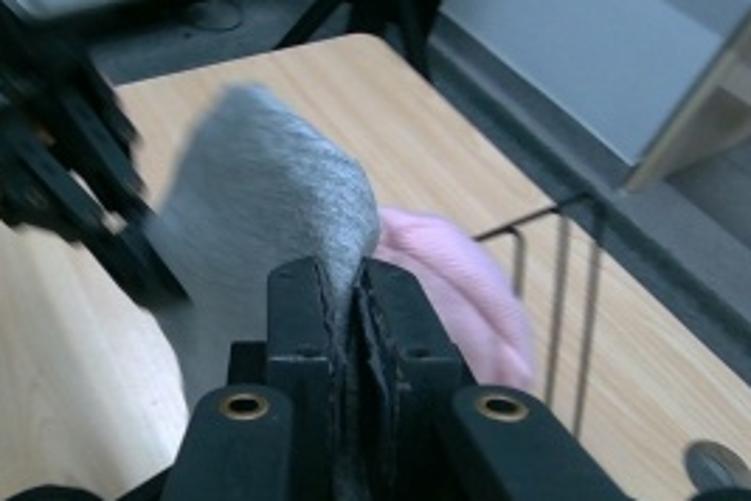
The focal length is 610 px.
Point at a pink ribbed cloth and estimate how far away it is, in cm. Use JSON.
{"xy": [426, 246], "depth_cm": 23.8}
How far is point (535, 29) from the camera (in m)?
1.532
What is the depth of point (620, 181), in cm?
146.8
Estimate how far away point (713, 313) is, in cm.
127.1
